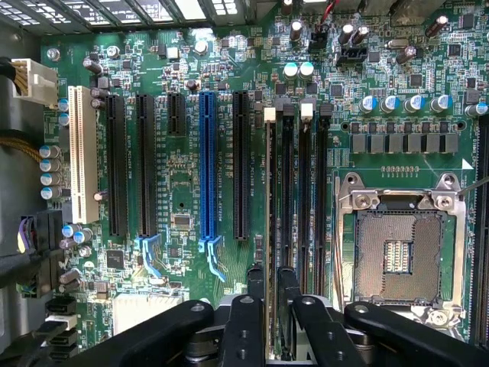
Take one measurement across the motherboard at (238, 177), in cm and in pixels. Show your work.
True size ≈ 26.8 cm
Opposite edges: (49, 179), (476, 176)
Apparent size = √((476 - 49)² + (179 - 176)²) = 427 px
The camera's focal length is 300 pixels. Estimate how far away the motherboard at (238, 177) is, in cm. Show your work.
Distance from the camera = focal length × true size / apparent size = 300 × 26.8 / 427 = 18.8 cm
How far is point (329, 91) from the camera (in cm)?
18.2
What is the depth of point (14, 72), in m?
0.161
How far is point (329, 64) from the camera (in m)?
0.181
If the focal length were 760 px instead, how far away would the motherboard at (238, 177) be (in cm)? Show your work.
Distance from the camera = focal length × true size / apparent size = 760 × 26.8 / 427 = 47.7 cm
